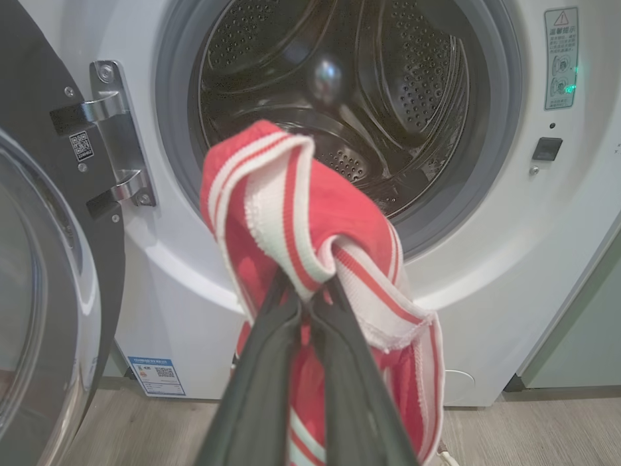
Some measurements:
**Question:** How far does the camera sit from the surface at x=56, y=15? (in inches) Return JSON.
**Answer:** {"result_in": 9.3}

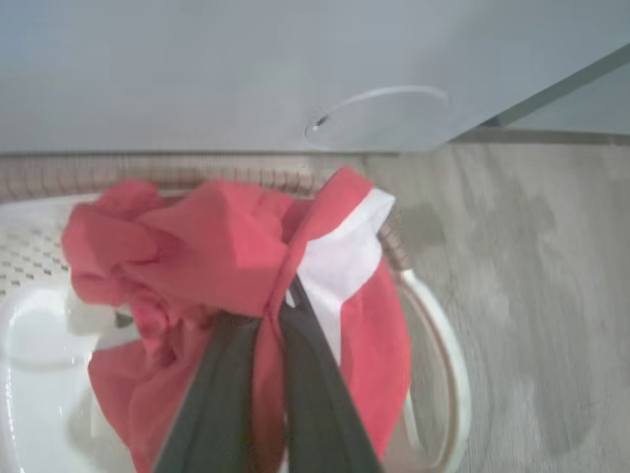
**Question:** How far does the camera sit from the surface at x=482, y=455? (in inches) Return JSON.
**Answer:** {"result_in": 16.1}

